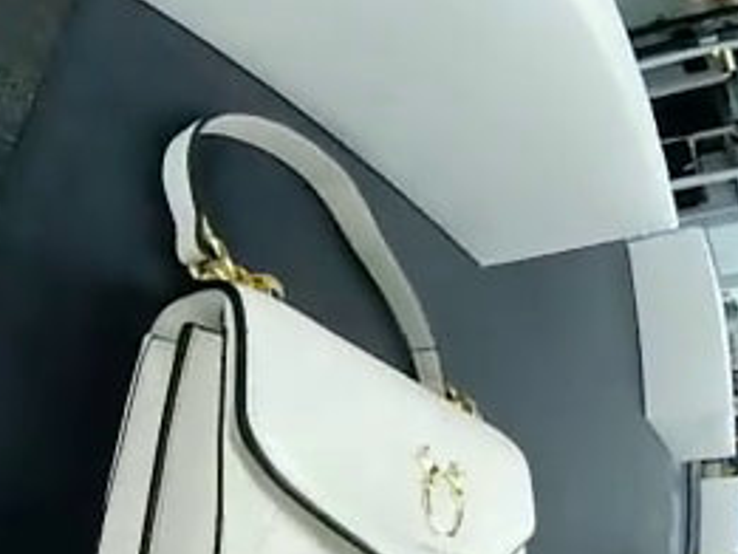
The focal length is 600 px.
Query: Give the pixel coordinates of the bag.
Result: x=315, y=524
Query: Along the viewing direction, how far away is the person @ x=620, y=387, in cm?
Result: not in this picture
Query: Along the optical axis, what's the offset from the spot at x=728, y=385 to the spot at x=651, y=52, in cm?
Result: approx. 226.6 centimeters
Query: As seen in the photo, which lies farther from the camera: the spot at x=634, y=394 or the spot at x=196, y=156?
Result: the spot at x=634, y=394
